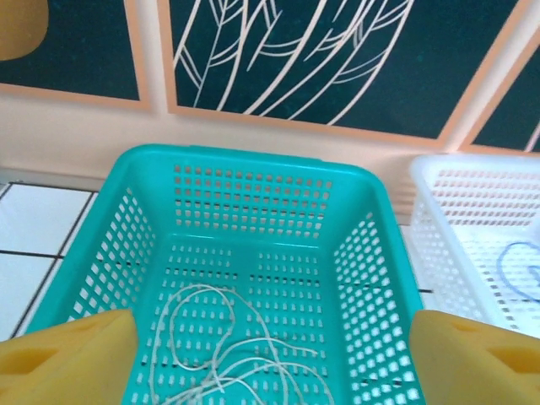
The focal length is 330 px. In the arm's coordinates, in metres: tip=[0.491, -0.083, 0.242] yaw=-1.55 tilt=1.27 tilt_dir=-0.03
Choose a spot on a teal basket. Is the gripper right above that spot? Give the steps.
Teal basket: pixel (245, 158)
Spot straight below the gripper: below the image
Offset right in the image ~ -0.008 m
Offset up in the image ~ 0.232 m
Image right, in the arm's axes = (cos(yaw), sin(yaw)) = (cos(-1.55), sin(-1.55)) = (0.021, -1.000)
Image up, in the arm's axes = (-sin(yaw), cos(yaw)) = (1.000, 0.021)
Move = offset right * image right + offset up * image up = -0.008 * (0.021, -1.000) + 0.232 * (1.000, 0.021) = (0.232, 0.013) m
Target = tip + move = (0.491, -0.083) + (0.232, 0.013) = (0.723, -0.070) m
Distance to move = sqrt(0.232**2 + 0.013**2) = 0.232 m
Lined up (within 0.02 m)? 0.232 >= 0.02, so no
